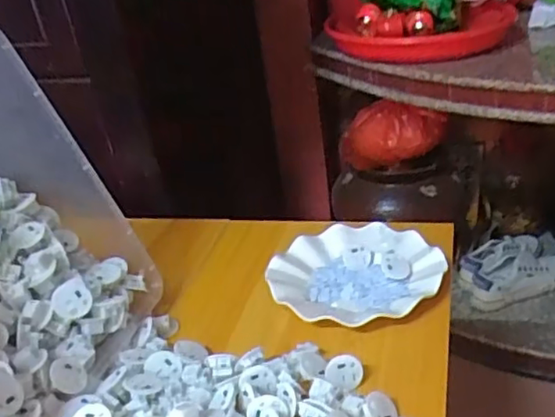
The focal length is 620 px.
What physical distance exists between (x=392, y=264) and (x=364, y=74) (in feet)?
1.94

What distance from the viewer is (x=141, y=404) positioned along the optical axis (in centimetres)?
53.5

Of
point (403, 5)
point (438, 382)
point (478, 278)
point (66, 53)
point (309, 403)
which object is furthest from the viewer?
point (478, 278)

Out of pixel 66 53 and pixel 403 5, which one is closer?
pixel 66 53

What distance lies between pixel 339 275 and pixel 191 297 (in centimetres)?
18.9

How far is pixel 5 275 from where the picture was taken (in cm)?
58.5

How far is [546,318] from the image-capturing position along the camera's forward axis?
4.033 feet

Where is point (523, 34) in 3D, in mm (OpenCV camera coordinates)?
(456, -321, 1137)

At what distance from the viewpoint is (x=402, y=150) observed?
1258 millimetres

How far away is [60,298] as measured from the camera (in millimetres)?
575

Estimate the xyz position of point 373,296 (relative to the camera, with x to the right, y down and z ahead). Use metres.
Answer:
(0.100, 0.092, 0.632)

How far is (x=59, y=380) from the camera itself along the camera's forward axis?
1.771 ft

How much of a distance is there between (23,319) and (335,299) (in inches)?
11.49

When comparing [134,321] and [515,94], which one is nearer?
[134,321]

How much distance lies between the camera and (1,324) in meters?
0.56

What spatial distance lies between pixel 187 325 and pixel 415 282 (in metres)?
0.29

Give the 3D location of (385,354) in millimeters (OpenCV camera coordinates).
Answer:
(101, 136, 564)

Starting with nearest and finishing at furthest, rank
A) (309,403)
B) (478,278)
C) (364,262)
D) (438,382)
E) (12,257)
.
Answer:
(309,403) < (438,382) < (12,257) < (364,262) < (478,278)

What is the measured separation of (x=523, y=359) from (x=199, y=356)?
0.82m

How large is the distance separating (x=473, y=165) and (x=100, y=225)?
1.07m

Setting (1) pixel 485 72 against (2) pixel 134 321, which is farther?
(1) pixel 485 72

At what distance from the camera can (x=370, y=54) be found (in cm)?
111.2

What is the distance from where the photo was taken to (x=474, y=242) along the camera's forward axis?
4.672 ft
